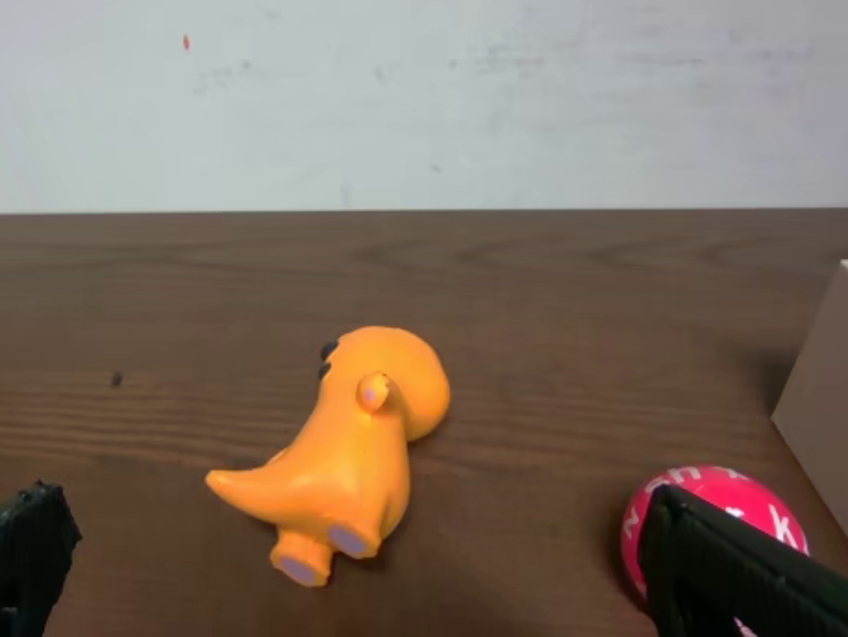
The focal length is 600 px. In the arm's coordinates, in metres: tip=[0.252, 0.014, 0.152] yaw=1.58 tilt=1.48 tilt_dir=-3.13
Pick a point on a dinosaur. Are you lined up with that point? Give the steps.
Dinosaur: pixel (341, 441)
Going straight down, the gripper lands: below the picture
Gap right in the picture ~ -0.003 m
Gap up in the picture ~ 0.123 m
Picture right, in the arm's axes = (cos(yaw), sin(yaw)) = (cos(1.58), sin(1.58)) = (-0.009, 1.000)
Picture up, in the arm's axes = (-sin(yaw), cos(yaw)) = (-1.000, -0.009)
Move = gap right * picture right + gap up * picture up = -0.003 * (-0.009, 1.000) + 0.123 * (-1.000, -0.009) = (-0.123, -0.004) m
Target = tip + move = (0.252, 0.014) + (-0.123, -0.004) = (0.129, 0.010) m
Length of the move = sqrt((-0.123)**2 + (-0.004)**2) = 0.123 m
Lined up (within 0.02 m)? 0.123 >= 0.02, so no
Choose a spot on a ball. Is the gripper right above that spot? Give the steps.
Ball: pixel (750, 497)
Going straight down, the gripper lands: below the picture
Gap right in the picture ~ 0.154 m
Gap up in the picture ~ 0.093 m
Picture right, in the arm's axes = (cos(yaw), sin(yaw)) = (cos(1.58), sin(1.58)) = (-0.009, 1.000)
Picture up, in the arm's axes = (-sin(yaw), cos(yaw)) = (-1.000, -0.009)
Move = gap right * picture right + gap up * picture up = 0.154 * (-0.009, 1.000) + 0.093 * (-1.000, -0.009) = (-0.094, 0.153) m
Target = tip + move = (0.252, 0.014) + (-0.094, 0.153) = (0.158, 0.167) m
Length of the move = sqrt((-0.094)**2 + 0.153**2) = 0.180 m
Lined up (within 0.02 m)? 0.180 >= 0.02, so no
